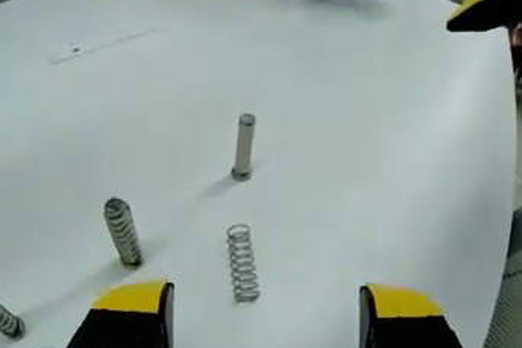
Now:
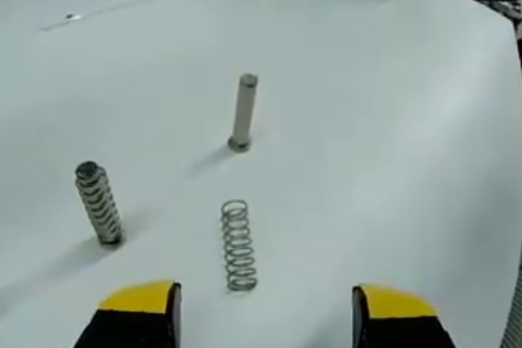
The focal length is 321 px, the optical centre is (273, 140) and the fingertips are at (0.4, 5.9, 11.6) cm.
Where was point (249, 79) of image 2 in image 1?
[248, 119]
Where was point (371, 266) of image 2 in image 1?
[369, 275]
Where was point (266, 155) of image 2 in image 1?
[267, 182]
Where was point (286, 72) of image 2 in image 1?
[285, 99]
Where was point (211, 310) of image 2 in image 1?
[219, 320]
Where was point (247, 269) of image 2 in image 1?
[250, 284]
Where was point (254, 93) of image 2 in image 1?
[252, 131]
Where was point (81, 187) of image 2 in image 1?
[108, 219]
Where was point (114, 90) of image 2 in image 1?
[124, 125]
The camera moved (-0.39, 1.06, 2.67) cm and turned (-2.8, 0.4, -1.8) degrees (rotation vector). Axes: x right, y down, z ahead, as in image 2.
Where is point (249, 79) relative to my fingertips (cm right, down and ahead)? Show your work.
Same point in image 1: (248, 119)
Lens distortion: small
Without the rotation = (248, 119) rotated by (2.8, -0.4, 1.8) degrees = (247, 102)
Parallax in y = 102 - 79 = 23 px
Pixels from centre = 102 - 140 = -38 px
Depth = (focal length * move down - pixels from centre * move ahead) / parallax = (321 * 1.06 - (-38) * 2.67) / 23 = (340.26 - (-101.46)) / 23 = 441.72 / 23 = 19.2 cm
Right of the camera = (x - centre x) * depth / focal length = (249 - 273) * 19.2 / 321 = -1.4 cm
Down from the camera = (y - centre y) * depth / focal length = (79 - 140) * 19.2 / 321 = -3.6 cm
Offset = (right, down, depth) - fingertips = (-1.4, -3.6, 19.2) - (0.4, 5.9, 11.6) = (-1.8, -9.5, 7.6) cm
Would the fingertips close on that exact spot? no
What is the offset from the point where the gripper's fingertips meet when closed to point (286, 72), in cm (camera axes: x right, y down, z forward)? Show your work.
Same point in image 1: (285, 99)
Lens distortion: too large to triangulate
Depth ~ 33.0 cm
Right of the camera ~ 1.3 cm
Down from the camera ~ -7.2 cm
Offset = (right, down, depth) - fingertips = (1.3, -7.2, 33.0) - (0.4, 5.9, 11.6) = (0.9, -13.1, 21.4) cm
Would the fingertips close on that exact spot? no
